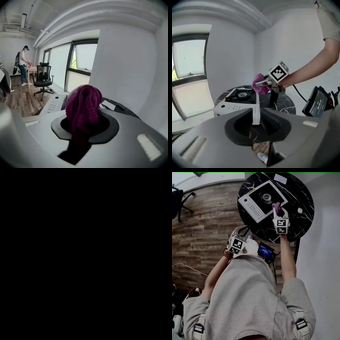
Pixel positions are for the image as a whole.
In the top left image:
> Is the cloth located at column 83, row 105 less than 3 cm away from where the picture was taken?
no
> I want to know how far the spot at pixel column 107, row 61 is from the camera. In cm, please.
66.2
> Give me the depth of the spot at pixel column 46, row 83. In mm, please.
1182
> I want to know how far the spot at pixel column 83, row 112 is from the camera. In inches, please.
2.7
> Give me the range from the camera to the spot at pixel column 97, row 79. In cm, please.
78.7
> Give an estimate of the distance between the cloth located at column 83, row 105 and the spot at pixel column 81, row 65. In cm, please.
139.0
